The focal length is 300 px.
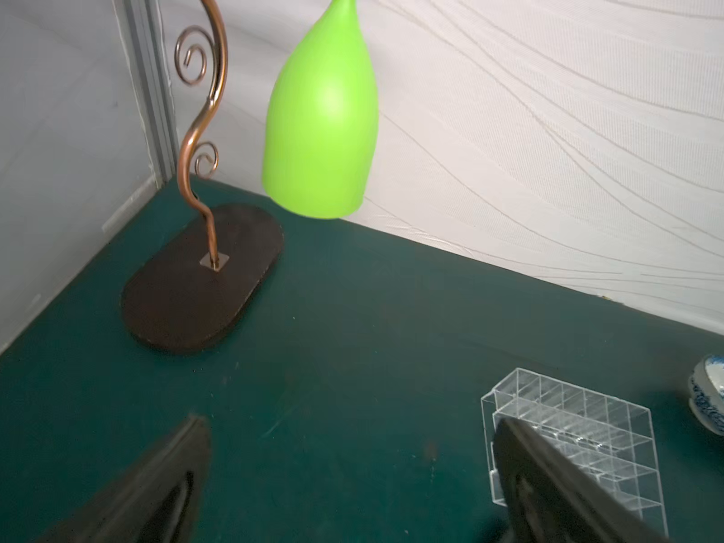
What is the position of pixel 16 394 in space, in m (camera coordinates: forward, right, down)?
(0.242, -0.284, 0.095)

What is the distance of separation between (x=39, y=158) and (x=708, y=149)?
0.73 m

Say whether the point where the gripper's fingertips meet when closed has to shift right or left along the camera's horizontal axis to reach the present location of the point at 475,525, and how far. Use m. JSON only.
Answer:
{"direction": "right", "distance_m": 0.103}

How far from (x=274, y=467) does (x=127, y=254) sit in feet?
0.91

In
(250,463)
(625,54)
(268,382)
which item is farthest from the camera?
(625,54)

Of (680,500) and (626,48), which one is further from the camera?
(680,500)

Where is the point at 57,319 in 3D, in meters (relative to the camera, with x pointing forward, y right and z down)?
(0.282, -0.291, 0.043)

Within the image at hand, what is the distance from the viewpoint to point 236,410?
28.1 centimetres

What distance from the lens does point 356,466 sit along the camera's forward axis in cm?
28.1

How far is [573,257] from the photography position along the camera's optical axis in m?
0.51

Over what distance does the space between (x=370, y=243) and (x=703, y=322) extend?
0.60 m

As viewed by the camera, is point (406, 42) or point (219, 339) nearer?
point (219, 339)

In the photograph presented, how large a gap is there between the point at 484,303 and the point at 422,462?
0.764ft

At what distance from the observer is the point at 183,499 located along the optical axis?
3.26 inches

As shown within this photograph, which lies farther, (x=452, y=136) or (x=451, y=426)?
(x=452, y=136)

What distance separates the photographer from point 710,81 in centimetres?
33.3

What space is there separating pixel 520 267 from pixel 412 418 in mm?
333

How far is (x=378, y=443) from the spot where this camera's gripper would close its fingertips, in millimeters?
228

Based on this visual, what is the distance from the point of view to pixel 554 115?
14.63 inches

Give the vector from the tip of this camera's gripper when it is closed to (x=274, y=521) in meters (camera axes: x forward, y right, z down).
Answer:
(0.145, -0.066, 0.136)

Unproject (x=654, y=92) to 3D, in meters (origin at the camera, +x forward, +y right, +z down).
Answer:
(0.345, 0.326, -0.188)

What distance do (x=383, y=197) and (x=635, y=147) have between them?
0.32 meters

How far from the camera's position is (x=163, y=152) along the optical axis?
1.347 ft

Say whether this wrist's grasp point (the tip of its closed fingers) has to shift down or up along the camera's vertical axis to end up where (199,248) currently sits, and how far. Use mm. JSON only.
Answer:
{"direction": "up", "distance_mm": 74}

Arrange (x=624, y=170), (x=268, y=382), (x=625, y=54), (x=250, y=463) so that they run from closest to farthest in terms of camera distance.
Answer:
1. (x=250, y=463)
2. (x=268, y=382)
3. (x=625, y=54)
4. (x=624, y=170)

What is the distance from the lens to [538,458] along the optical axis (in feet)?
0.25

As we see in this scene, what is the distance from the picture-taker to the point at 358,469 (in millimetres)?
279
